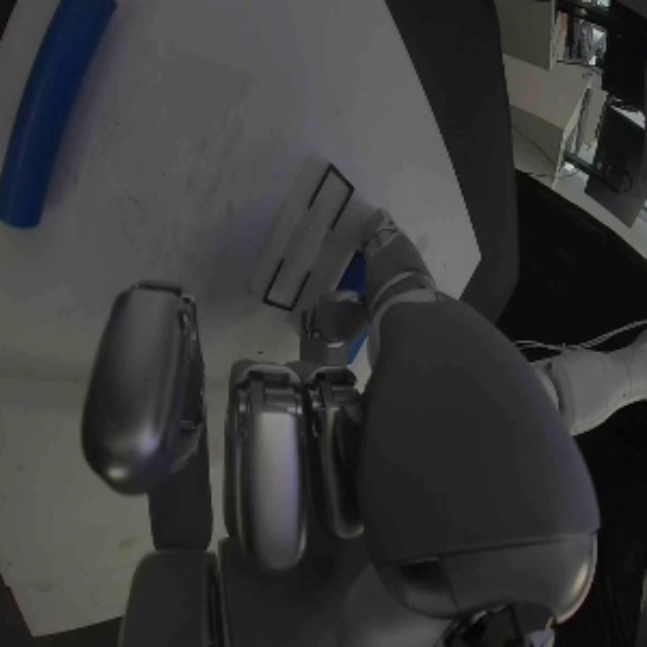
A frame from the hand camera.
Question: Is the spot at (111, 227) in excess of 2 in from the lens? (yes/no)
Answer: yes

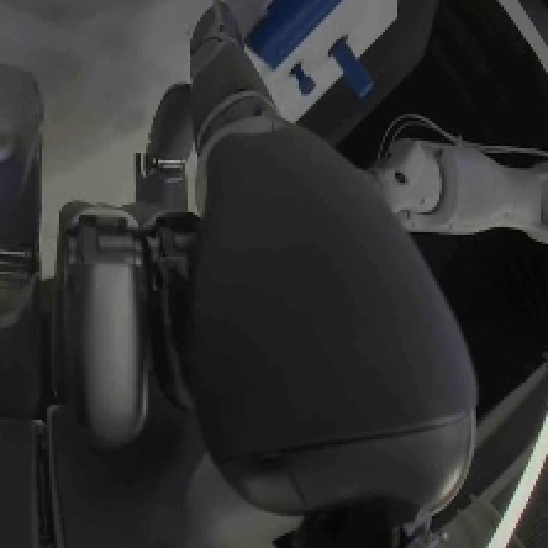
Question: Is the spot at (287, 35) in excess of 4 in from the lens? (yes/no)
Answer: yes

